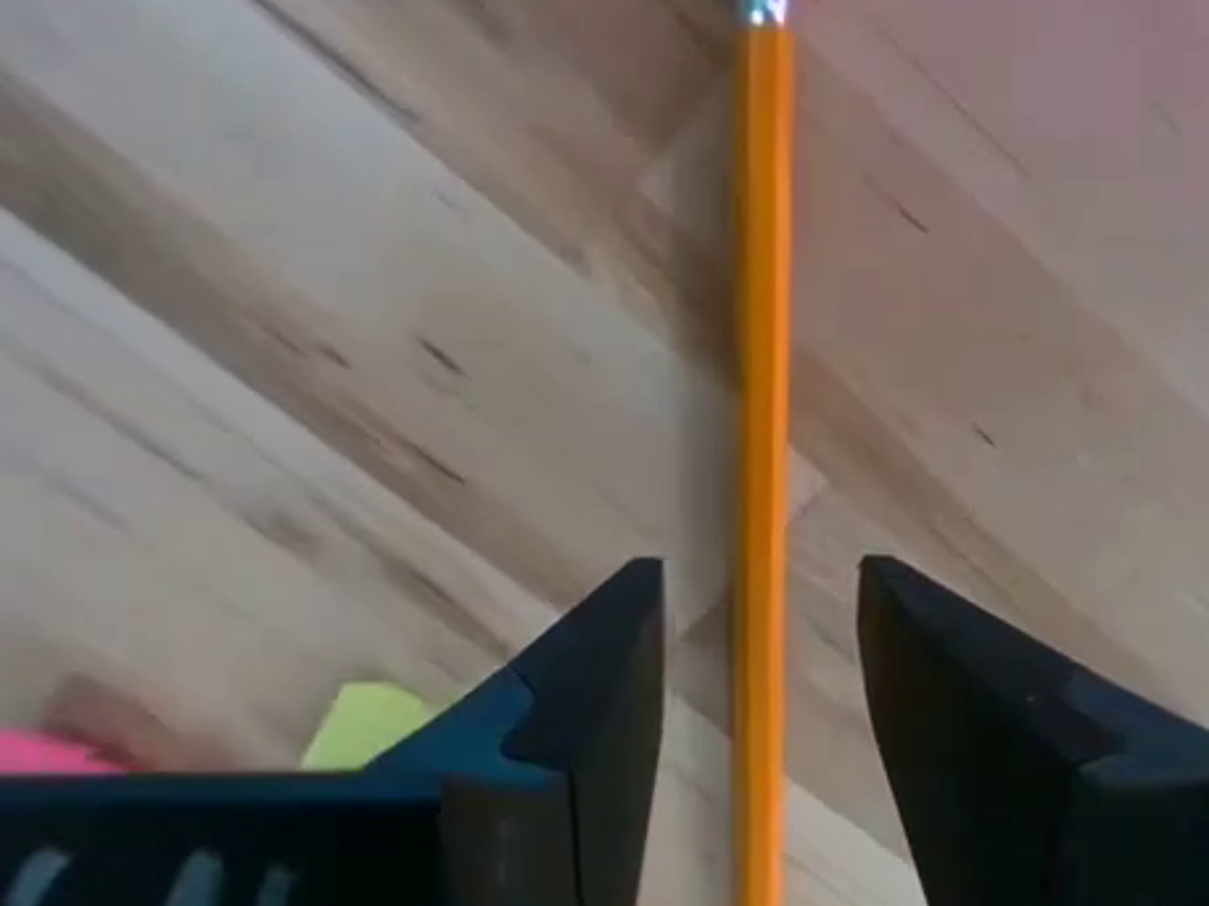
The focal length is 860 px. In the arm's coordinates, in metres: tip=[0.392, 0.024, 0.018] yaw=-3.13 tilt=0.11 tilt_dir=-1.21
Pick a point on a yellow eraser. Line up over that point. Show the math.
Yellow eraser: at (373, 722)
Going straight down, the gripper lands at: (771, 541)
Error right in the image: about -0.063 m
Error up in the image: about -0.031 m
Image right, in the arm's axes = (cos(yaw), sin(yaw)) = (cos(-3.13), sin(-3.13)) = (-1.000, -0.012)
Image up, in the arm's axes = (-sin(yaw), cos(yaw)) = (0.012, -1.000)
Move = error right * image right + error up * image up = -0.063 * (-1.000, -0.012) + (-0.031) * (0.012, -1.000) = (0.063, 0.032) m
Target = tip + move = (0.392, 0.024) + (0.063, 0.032) = (0.455, 0.056) m
Length of the move = sqrt(0.063^2 + 0.032^2) = 0.071 m
Lined up already (within 0.02 m)? 0.071 >= 0.02, so no
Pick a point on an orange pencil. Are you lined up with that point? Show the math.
Orange pencil: at (761, 365)
Going straight down, the gripper lands at: (771, 541)
Error right in the image: about -0.003 m
Error up in the image: about 0.027 m
Image right, in the arm's axes = (cos(yaw), sin(yaw)) = (cos(-3.13), sin(-3.13)) = (-1.000, -0.012)
Image up, in the arm's axes = (-sin(yaw), cos(yaw)) = (0.012, -1.000)
Move = error right * image right + error up * image up = -0.003 * (-1.000, -0.012) + 0.027 * (0.012, -1.000) = (0.003, -0.027) m
Target = tip + move = (0.392, 0.024) + (0.003, -0.027) = (0.395, -0.003) m
Length of the move = sqrt(0.003^2 + (-0.027)^2) = 0.027 m
Lined up (within 0.02 m)? 0.027 >= 0.02, so no
